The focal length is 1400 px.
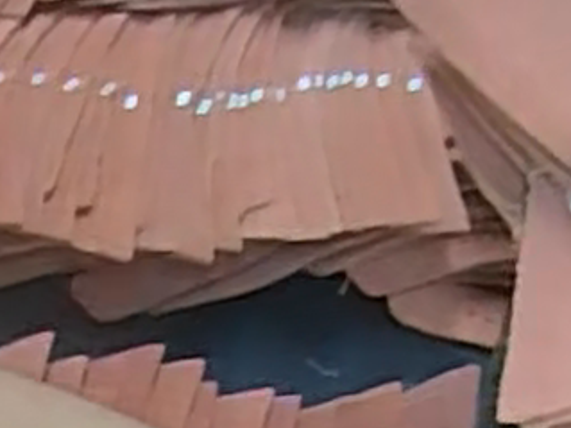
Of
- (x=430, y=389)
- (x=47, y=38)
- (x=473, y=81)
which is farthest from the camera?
(x=47, y=38)

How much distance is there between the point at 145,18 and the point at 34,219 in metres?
0.142

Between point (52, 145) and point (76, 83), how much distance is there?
1.64 inches

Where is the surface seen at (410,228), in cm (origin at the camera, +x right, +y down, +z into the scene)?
(5.2, 0.6, 57.9)

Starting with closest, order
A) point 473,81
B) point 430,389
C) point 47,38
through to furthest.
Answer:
1. point 473,81
2. point 430,389
3. point 47,38

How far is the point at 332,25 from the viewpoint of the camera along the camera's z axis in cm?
66.2

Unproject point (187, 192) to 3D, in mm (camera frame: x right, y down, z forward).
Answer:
(-40, -9, 588)

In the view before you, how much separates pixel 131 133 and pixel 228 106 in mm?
43

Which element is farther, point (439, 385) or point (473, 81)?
point (439, 385)

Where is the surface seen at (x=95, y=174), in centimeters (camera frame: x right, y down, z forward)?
(-7.8, -1.7, 59.5)

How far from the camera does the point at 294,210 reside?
0.576m

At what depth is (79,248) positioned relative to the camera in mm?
573

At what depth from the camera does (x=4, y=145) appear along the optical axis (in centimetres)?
58.9

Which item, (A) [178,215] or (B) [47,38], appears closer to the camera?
(A) [178,215]

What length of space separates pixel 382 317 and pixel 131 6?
19.3 centimetres

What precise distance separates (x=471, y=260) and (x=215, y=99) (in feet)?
0.435

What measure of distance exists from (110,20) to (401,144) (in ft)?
0.551

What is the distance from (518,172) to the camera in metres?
0.421

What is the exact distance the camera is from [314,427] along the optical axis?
1.781 ft

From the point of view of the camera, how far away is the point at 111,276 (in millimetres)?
606

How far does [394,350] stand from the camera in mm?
592

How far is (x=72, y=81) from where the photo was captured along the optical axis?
62.6cm

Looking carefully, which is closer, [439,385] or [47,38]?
[439,385]
